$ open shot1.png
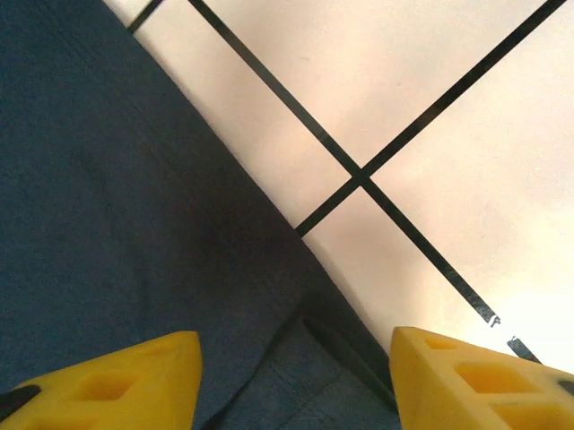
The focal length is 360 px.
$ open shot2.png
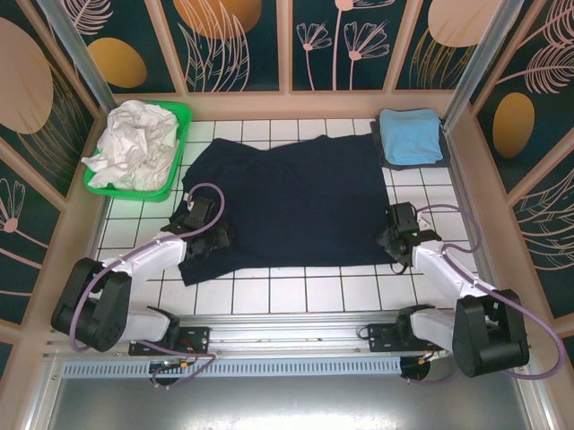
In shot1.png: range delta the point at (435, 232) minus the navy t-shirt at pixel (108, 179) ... -2 centimetres
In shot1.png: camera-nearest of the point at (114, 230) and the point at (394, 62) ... the point at (394, 62)
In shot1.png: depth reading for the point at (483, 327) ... 11 centimetres
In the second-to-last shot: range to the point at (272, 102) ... 12 centimetres
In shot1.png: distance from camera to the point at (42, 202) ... 14 centimetres
